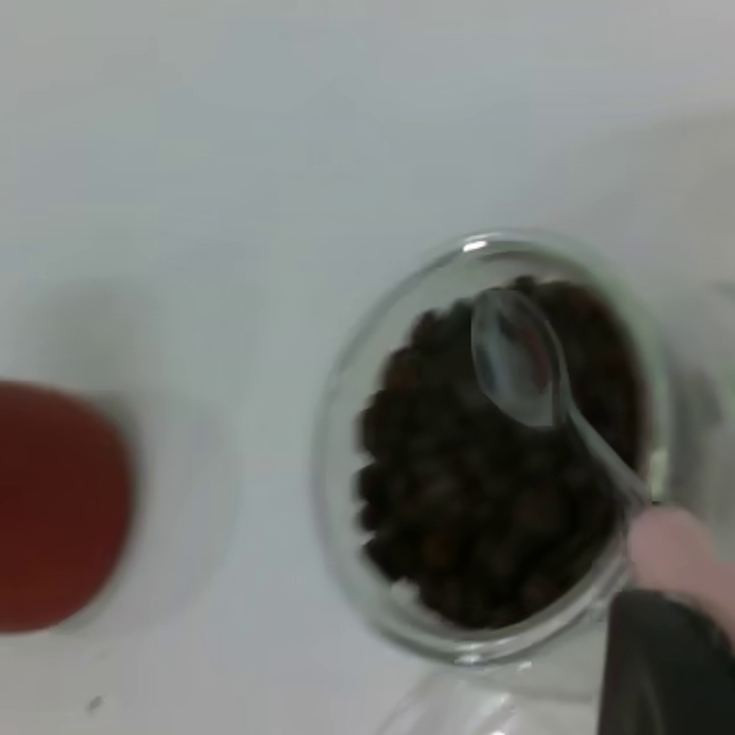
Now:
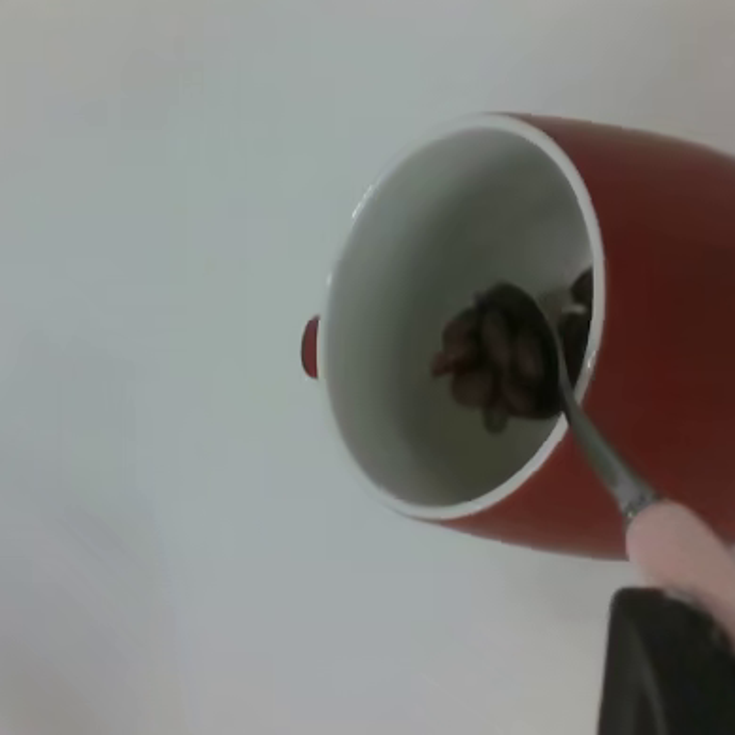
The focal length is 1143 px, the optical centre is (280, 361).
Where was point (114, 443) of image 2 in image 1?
out of view
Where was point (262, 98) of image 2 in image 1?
out of view
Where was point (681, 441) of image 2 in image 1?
out of view
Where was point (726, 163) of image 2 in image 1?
[43, 397]
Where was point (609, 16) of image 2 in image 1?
[43, 304]
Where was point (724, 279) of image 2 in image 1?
[7, 460]
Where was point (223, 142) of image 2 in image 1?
out of view
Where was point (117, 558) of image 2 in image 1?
out of view
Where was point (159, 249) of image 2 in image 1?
out of view
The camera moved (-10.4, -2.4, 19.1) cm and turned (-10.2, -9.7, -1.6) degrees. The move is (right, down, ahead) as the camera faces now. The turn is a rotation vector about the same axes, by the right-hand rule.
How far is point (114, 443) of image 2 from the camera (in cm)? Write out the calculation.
In image 1: out of view, so can't triangulate
Estimated depth: about 50.2 cm
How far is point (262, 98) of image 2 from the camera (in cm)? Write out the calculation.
In image 1: out of view, so can't triangulate
Estimated depth: about 43.6 cm
